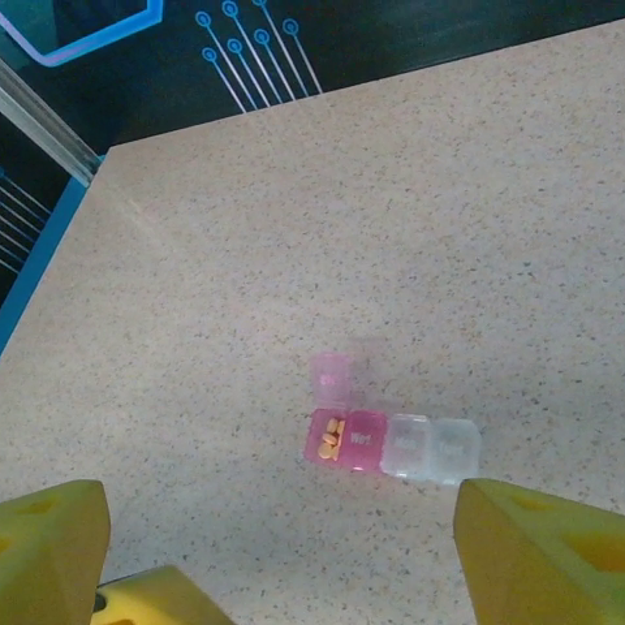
Query: Compared with the jaws, is the pill box at (392, 443) on the left or the right?
Result: Right.
Query: The pill box at (392, 443) — how far ahead of the fingertips along the approach axis? Roughly is fine.
Result: 19 cm.
